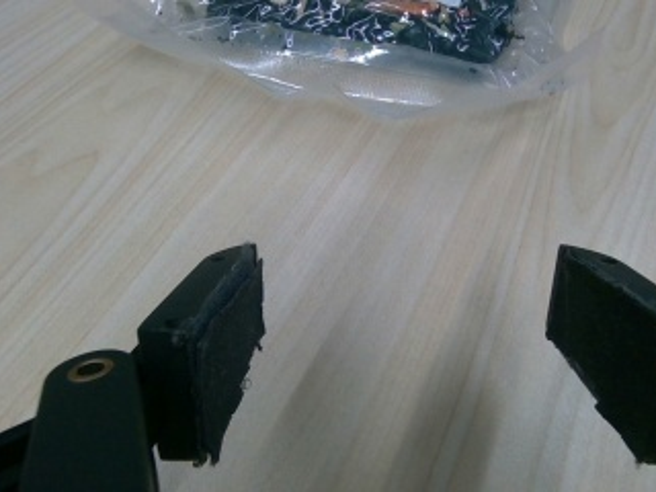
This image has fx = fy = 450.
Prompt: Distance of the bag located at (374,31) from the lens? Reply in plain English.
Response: I'd say 7.4 inches.

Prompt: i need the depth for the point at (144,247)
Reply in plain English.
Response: Roughly 6.0 inches from the viewpoint.

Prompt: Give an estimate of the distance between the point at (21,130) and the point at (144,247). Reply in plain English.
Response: Close to 3.2 inches.

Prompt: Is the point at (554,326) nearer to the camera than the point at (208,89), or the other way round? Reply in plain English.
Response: Going with the point at (554,326).

